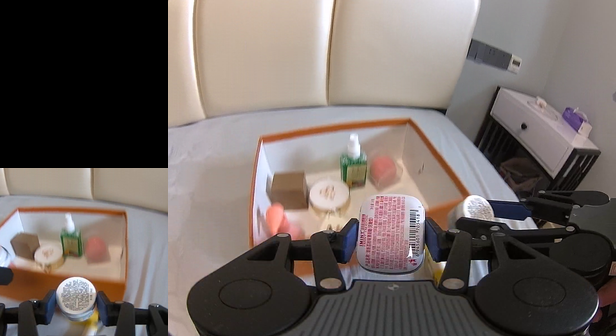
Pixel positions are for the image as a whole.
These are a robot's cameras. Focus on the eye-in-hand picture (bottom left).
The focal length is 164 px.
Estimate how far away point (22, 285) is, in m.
0.276
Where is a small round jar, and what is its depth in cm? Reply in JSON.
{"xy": [76, 296], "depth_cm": 13.5}
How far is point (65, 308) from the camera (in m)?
0.129
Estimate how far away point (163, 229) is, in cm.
50.0
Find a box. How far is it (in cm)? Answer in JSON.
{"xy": [28, 284], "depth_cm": 26.7}
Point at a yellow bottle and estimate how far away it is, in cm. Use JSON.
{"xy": [90, 324], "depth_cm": 26.5}
